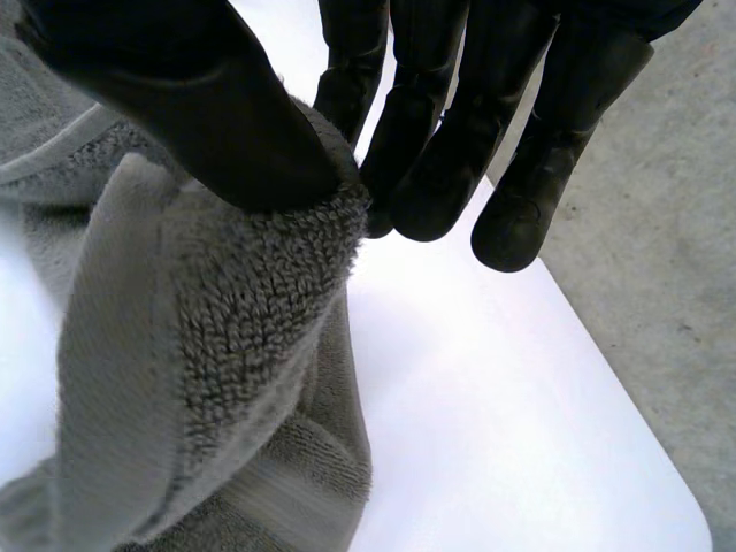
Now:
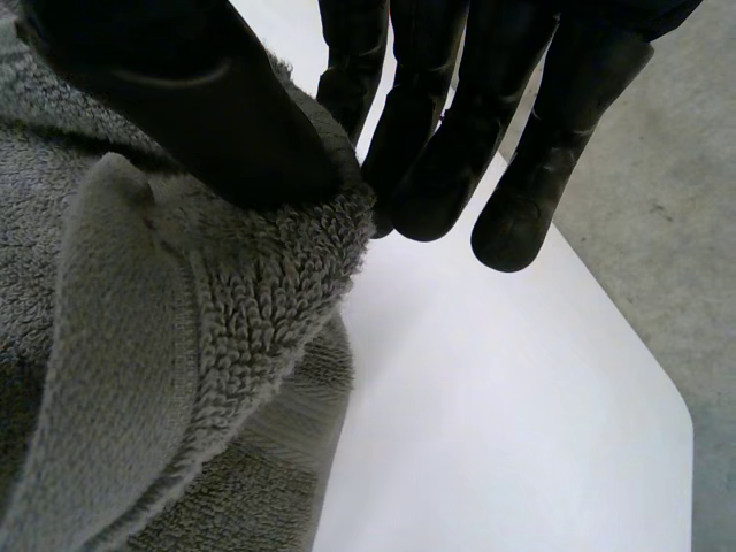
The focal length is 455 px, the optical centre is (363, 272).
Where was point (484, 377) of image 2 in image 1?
[489, 482]
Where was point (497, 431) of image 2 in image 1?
[494, 534]
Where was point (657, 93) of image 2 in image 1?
[689, 223]
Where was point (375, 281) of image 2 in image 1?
[402, 388]
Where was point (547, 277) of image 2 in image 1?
[569, 383]
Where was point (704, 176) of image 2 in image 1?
[732, 305]
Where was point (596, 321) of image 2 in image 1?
[615, 429]
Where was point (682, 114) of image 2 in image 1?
[713, 246]
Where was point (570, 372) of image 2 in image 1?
[578, 481]
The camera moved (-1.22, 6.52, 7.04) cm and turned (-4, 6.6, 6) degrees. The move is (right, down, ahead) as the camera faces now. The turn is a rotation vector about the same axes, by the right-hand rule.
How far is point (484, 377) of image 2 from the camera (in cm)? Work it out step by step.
In image 1: (489, 482)
Lens distortion: small
Corrected for the turn = (489, 482) rotated by (4, -6.6, -6) degrees = (450, 429)
Shift in y = 429 - 377 = 52 px
Pixels from centre = 429 - 272 = 157 px
Depth = (focal length * move down - pixels from centre * move ahead) / shift = (455 * 6.52 - 157 * 7.04) / 52 = (2966.6 - 1105.28) / 52 = 1861.32 / 52 = 35.8 cm
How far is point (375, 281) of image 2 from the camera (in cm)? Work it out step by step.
In image 1: (402, 388)
Lens distortion: small
Corrected for the turn = (402, 388) rotated by (4, -6.6, -6) degrees = (359, 352)
Shift in y = 352 - 281 = 71 px
Pixels from centre = 352 - 272 = 80 px
Depth = (focal length * move down - pixels from centre * move ahead) / shift = (455 * 6.52 - 80 * 7.04) / 71 = (2966.6 - 563.2) / 71 = 2403.4 / 71 = 33.9 cm
